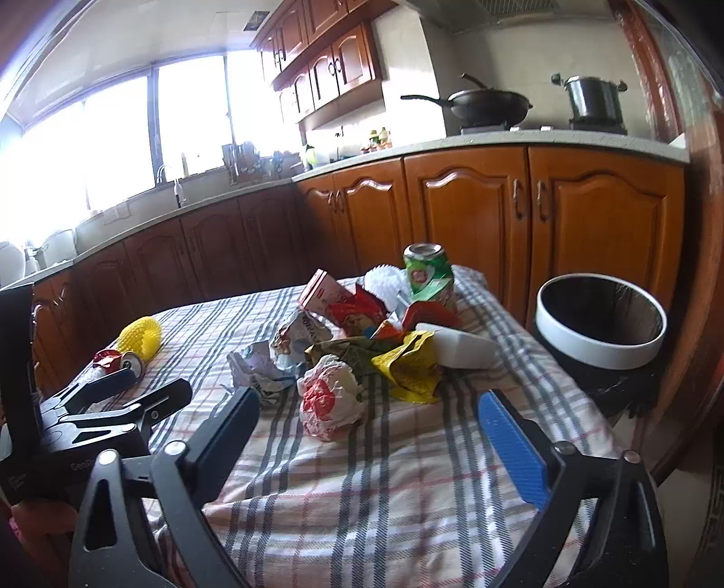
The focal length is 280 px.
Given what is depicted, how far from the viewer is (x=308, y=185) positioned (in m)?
1.405

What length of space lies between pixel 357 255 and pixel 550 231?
892 millimetres

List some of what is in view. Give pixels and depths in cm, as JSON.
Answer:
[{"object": "white-rimmed bin", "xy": [597, 321], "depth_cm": 33.8}, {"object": "red-and-white wrapper", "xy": [330, 398], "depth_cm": 19.8}]

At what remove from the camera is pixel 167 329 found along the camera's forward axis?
0.474 m

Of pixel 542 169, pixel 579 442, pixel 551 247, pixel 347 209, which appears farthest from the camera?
pixel 347 209

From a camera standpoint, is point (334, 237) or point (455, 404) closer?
point (455, 404)

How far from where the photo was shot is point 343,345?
0.273 metres

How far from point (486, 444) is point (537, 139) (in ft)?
2.282

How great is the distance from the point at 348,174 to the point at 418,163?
402 millimetres

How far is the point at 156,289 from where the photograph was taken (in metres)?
1.179

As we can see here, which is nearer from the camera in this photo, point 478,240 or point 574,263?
point 574,263

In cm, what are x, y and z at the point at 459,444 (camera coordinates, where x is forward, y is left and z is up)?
(18.4, -6.9, -10.1)

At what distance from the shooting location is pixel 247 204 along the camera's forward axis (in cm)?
139.6

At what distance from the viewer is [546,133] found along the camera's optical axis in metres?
0.465

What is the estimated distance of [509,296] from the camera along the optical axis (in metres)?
0.792

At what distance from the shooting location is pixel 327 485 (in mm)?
167

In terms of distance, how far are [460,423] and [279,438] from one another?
15.4 cm

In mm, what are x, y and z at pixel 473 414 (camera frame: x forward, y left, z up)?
(206, -88, -85)
